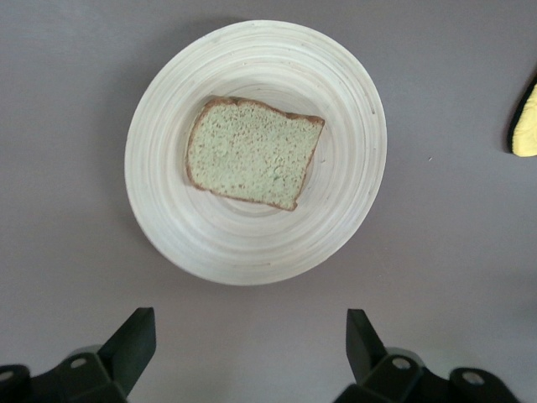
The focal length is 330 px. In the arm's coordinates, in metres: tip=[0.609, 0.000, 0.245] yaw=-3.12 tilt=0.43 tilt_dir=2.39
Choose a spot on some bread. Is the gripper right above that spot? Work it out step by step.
Bread: pixel (250, 150)
Where the gripper would land: (199, 191)
Offset right in the image ~ 0.060 m
Offset up in the image ~ 0.041 m
Image right, in the arm's axes = (cos(yaw), sin(yaw)) = (cos(-3.12), sin(-3.12)) = (-1.000, -0.022)
Image up, in the arm's axes = (-sin(yaw), cos(yaw)) = (0.022, -1.000)
Move = offset right * image right + offset up * image up = 0.060 * (-1.000, -0.022) + 0.041 * (0.022, -1.000) = (-0.059, -0.042) m
Goal = tip + move = (0.609, 0.000) + (-0.059, -0.042) = (0.550, -0.042) m
Length of the move = sqrt((-0.059)**2 + (-0.042)**2) = 0.072 m
Lined up (within 0.02 m)? 0.072 >= 0.02, so no
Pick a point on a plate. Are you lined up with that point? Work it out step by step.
Plate: pixel (288, 66)
Where the gripper would land: (199, 191)
Offset right in the image ~ 0.106 m
Offset up in the image ~ 0.127 m
Image right, in the arm's axes = (cos(yaw), sin(yaw)) = (cos(-3.12), sin(-3.12)) = (-1.000, -0.022)
Image up, in the arm's axes = (-sin(yaw), cos(yaw)) = (0.022, -1.000)
Move = offset right * image right + offset up * image up = 0.106 * (-1.000, -0.022) + 0.127 * (0.022, -1.000) = (-0.103, -0.129) m
Goal = tip + move = (0.609, 0.000) + (-0.103, -0.129) = (0.506, -0.129) m
Length of the move = sqrt((-0.103)**2 + (-0.129)**2) = 0.165 m
Lined up (within 0.02 m)? 0.165 >= 0.02, so no
